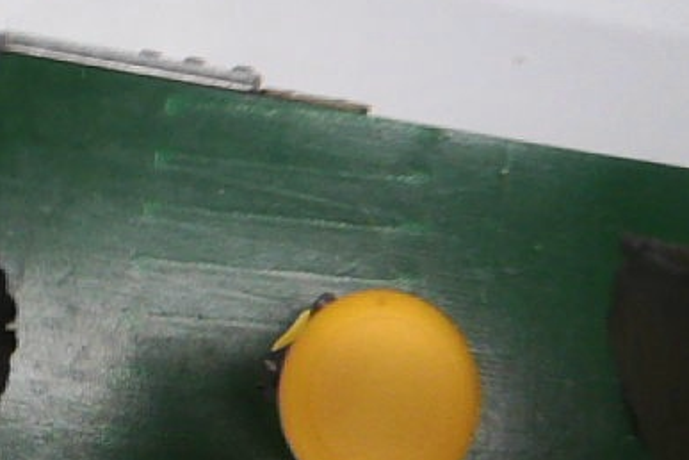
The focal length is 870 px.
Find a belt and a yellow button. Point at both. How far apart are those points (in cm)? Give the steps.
Belt: at (187, 202), depth ≈ 24.3 cm
Yellow button: at (380, 396), depth ≈ 15.8 cm
Gap in the image plane ≈ 5.3 cm
Depth gap = 24.3 - 15.8 = 8.5 cm
Total distance = √(gap in the image plane² + depth gap²) = √(5.3² + 8.5²) = 10.0 cm
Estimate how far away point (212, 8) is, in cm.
33.1
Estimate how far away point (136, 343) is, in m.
0.23
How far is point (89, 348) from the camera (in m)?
0.23
